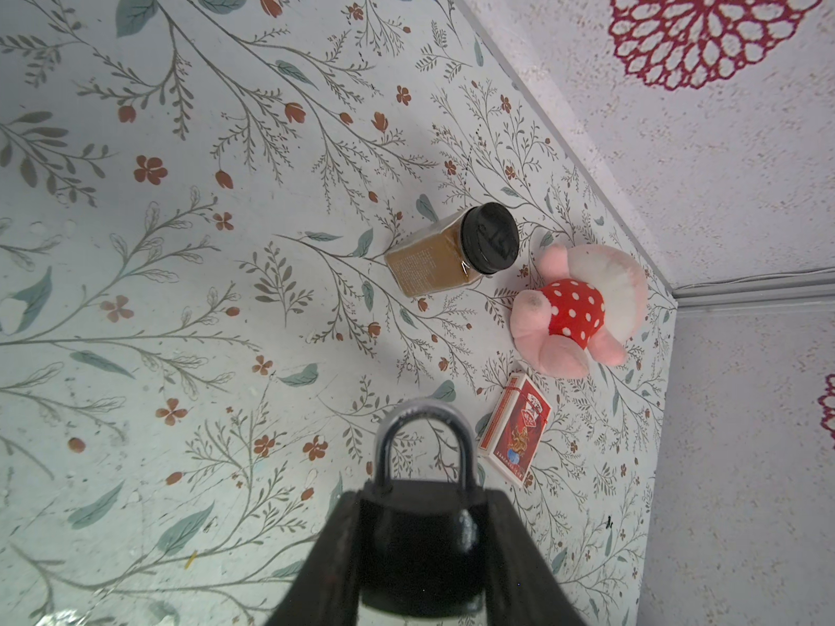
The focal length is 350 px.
Input: When painting this scene from back to front, would the pink plush toy be painted before the spice jar?
[A] yes [B] no
Output: [A] yes
Input: To tow the pink plush toy further from the centre of the photo, which side of it should the rope be tied to, right or left?
[A] right [B] left
Output: [A] right
